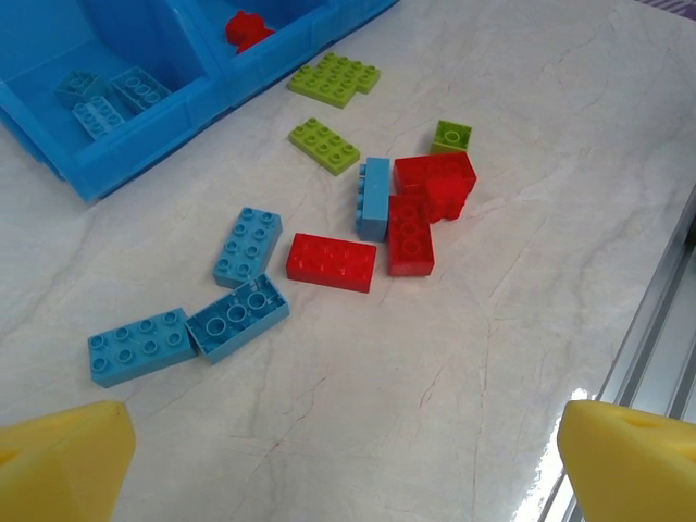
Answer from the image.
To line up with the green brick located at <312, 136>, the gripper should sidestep left.
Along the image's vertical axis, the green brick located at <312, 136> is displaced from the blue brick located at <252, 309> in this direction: up.
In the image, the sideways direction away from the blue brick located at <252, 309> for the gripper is right.
